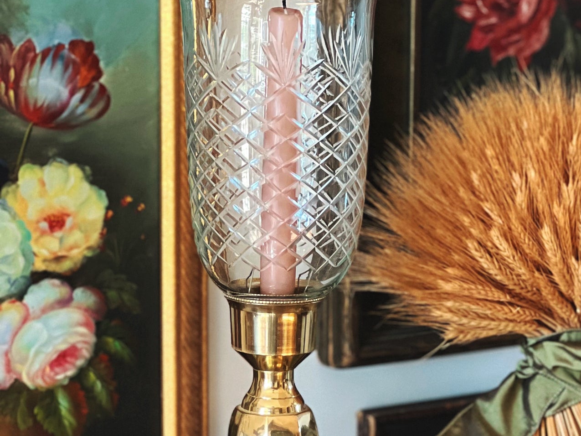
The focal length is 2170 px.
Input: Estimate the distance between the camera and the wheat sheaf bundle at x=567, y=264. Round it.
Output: It's 1.4 m away.
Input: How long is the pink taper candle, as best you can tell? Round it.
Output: Roughly 0.2 m.
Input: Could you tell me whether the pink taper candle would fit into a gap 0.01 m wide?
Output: Nope
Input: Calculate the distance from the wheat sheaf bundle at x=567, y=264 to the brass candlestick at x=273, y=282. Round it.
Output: 0.2 m or so.
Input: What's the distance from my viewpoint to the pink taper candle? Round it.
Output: About 1.3 m.
